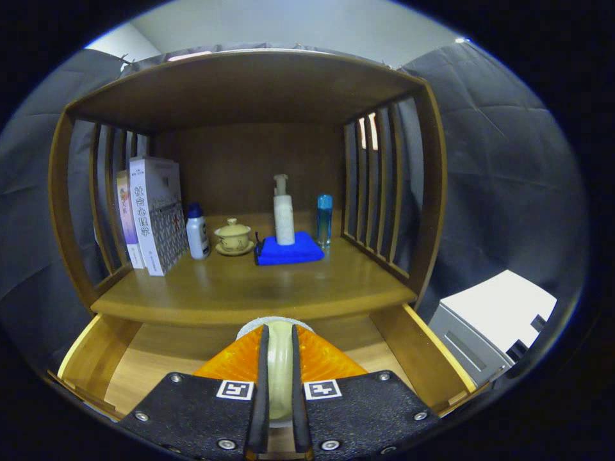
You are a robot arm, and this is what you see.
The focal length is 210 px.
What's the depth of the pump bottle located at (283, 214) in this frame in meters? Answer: 0.469
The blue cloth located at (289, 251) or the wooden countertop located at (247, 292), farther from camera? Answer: blue cloth
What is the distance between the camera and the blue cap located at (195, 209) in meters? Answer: 0.383
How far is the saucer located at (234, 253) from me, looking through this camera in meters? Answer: 0.425
